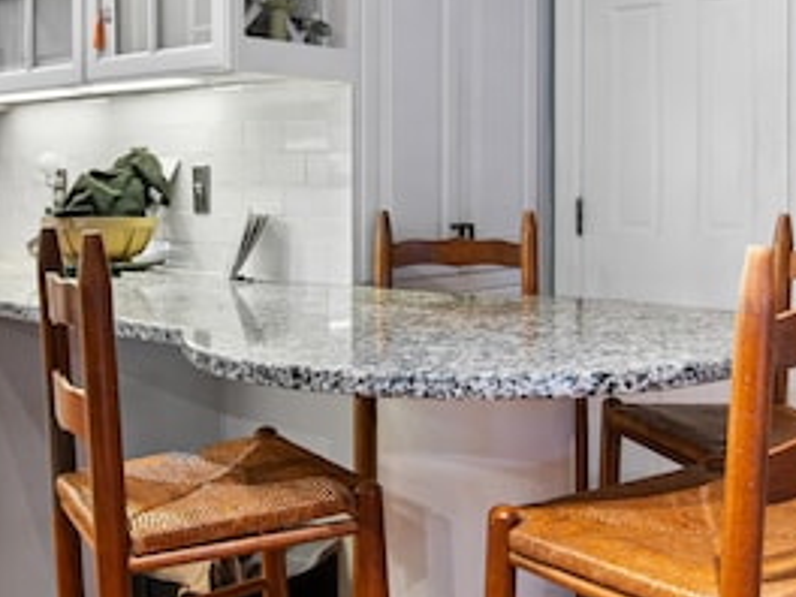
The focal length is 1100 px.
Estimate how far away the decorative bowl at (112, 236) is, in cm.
279.5
